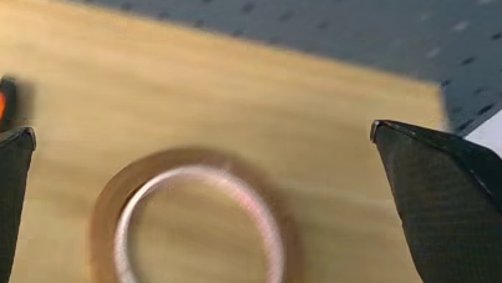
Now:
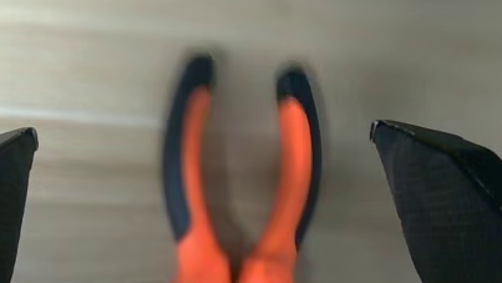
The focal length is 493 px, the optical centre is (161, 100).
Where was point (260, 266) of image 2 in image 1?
out of view
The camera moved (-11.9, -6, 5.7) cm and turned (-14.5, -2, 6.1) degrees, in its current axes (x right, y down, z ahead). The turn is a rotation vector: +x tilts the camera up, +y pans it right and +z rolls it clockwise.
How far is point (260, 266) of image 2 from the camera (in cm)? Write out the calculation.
In image 1: out of view, so can't triangulate
Depth by eye ≈ 16.9 cm
